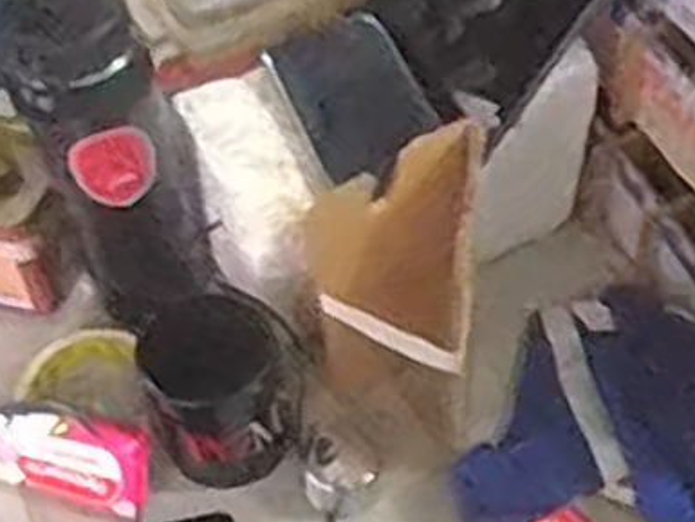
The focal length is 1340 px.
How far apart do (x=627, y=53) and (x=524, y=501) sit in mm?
286

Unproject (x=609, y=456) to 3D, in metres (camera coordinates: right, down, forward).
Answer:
(0.155, 0.115, 0.788)

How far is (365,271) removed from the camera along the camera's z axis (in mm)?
751

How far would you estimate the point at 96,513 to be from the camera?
813mm

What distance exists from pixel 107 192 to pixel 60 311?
17.4 cm

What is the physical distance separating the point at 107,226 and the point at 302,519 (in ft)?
0.77

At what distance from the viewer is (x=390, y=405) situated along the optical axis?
2.773ft

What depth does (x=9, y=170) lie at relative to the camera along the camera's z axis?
3.207 ft

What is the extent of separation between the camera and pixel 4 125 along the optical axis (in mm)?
954

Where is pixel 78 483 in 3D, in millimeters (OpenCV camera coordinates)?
(-165, 136, 819)

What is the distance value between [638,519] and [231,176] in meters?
0.32

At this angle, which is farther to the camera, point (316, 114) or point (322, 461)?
point (316, 114)

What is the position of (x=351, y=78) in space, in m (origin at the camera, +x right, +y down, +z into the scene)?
(0.002, -0.120, 0.888)

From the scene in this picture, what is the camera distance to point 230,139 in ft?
2.80

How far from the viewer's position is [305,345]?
2.746ft

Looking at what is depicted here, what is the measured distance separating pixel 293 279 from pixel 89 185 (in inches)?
5.52

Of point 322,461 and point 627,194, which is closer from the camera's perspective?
point 322,461

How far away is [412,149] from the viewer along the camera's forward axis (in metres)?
0.72

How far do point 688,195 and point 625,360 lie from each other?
0.364 ft

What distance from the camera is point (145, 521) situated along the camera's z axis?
804 millimetres

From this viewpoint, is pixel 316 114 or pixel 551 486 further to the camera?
pixel 316 114
